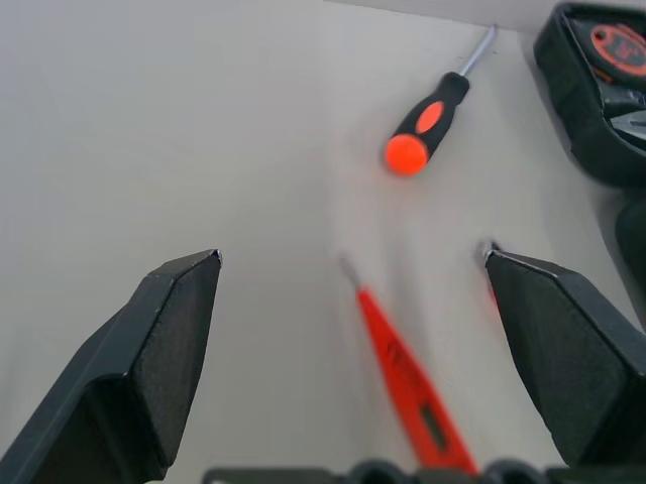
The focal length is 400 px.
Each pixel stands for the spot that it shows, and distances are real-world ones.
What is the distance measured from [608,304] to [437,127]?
0.557ft

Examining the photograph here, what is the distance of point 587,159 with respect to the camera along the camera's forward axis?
0.241 metres

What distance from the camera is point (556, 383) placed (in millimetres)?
73

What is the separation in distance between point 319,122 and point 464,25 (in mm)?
150

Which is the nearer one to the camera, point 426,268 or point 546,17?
point 426,268

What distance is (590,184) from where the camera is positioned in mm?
237

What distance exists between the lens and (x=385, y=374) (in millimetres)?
161

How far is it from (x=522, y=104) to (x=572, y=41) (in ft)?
0.186

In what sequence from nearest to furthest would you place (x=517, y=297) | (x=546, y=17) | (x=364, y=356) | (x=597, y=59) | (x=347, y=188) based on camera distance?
(x=517, y=297) < (x=364, y=356) < (x=347, y=188) < (x=597, y=59) < (x=546, y=17)

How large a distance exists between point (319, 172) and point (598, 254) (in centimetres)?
15.5

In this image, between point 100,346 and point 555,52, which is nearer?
point 100,346

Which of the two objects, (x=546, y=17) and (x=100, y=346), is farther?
(x=546, y=17)

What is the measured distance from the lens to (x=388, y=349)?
165mm

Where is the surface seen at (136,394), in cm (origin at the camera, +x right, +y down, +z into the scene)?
(-2.8, 2.3, 5.9)

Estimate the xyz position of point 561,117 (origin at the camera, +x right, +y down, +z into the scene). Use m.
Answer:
(0.156, -0.082, 0.261)

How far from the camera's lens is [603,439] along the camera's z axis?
6.3 centimetres

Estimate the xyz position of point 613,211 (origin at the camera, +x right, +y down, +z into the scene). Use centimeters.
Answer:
(16.7, -1.8, 22.9)

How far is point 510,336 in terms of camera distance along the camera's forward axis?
0.298 feet

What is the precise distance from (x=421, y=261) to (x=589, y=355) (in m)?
0.128

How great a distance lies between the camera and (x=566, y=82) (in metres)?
0.259

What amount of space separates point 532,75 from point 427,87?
88 millimetres

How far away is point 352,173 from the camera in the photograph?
209 mm

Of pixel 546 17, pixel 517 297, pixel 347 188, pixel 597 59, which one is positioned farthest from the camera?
pixel 546 17
